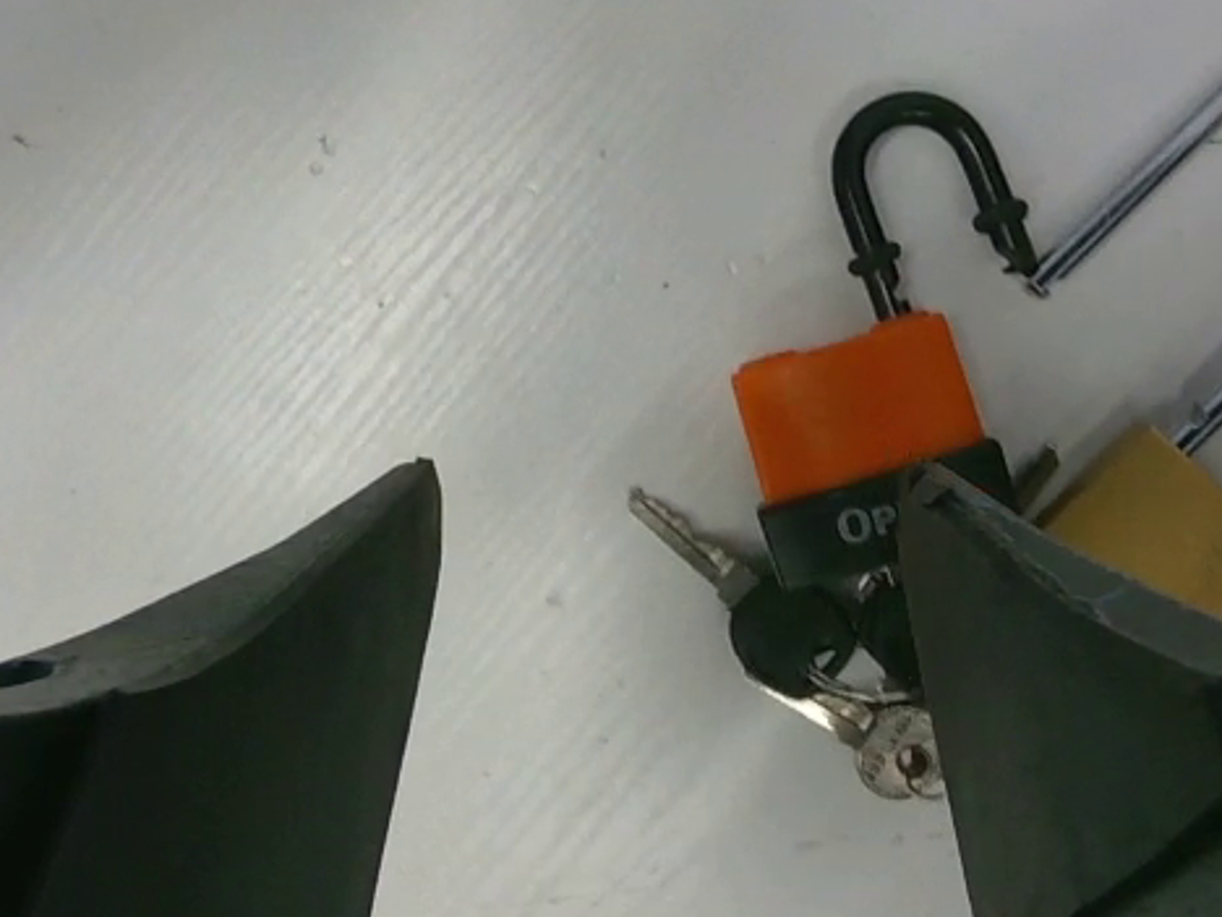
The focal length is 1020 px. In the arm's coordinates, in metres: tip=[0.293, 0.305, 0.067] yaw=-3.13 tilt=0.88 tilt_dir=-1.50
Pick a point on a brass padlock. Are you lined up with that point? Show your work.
Brass padlock: at (1147, 513)
Going straight down, the gripper lands at: (690, 445)
Offset right in the image ≈ 0.085 m
Offset up in the image ≈ -0.011 m
Image right, in the arm's axes = (cos(yaw), sin(yaw)) = (cos(-3.13), sin(-3.13)) = (-1.000, -0.012)
Image up, in the arm's axes = (-sin(yaw), cos(yaw)) = (0.012, -1.000)
Move = offset right × image right + offset up × image up = 0.085 × (-1.000, -0.012) + (-0.011) × (0.012, -1.000) = (-0.085, 0.010) m
Goal = tip + move = (0.293, 0.305) + (-0.085, 0.010) = (0.208, 0.315) m
Length of the move = √((-0.085)² + 0.010²) = 0.086 m
Lined up (within 0.02 m)? 0.086 ≥ 0.02, so no
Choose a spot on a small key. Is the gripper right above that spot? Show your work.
Small key: at (789, 636)
Going straight down, the gripper lands at: (690, 445)
Offset right in the image ≈ 0.020 m
Offset up in the image ≈ -0.036 m
Image right, in the arm's axes = (cos(yaw), sin(yaw)) = (cos(-3.13), sin(-3.13)) = (-1.000, -0.012)
Image up, in the arm's axes = (-sin(yaw), cos(yaw)) = (0.012, -1.000)
Move = offset right × image right + offset up × image up = 0.020 × (-1.000, -0.012) + (-0.036) × (0.012, -1.000) = (-0.020, 0.036) m
Goal = tip + move = (0.293, 0.305) + (-0.020, 0.036) = (0.273, 0.341) m
Length of the move = √((-0.020)² + 0.036²) = 0.041 m
Lined up (within 0.02 m)? 0.041 ≥ 0.02, so no
